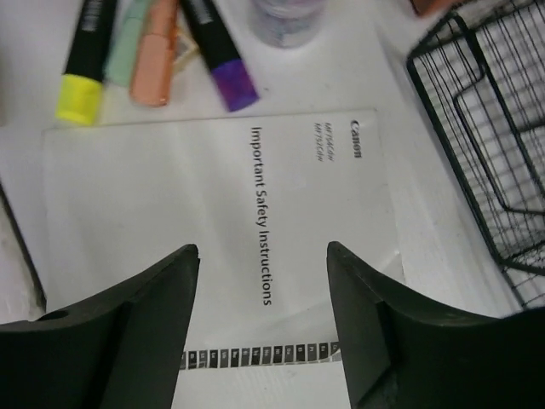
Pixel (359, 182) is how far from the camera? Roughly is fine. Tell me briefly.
Its depth is about 0.27 m.
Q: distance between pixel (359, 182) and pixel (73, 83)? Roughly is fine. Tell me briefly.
Roughly 0.23 m in a straight line.
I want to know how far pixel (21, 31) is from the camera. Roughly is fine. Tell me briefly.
0.26 m or so.
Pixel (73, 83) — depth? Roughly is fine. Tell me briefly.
Depth: 0.24 m.
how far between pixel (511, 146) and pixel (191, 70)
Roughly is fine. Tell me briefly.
Looks like 0.27 m.
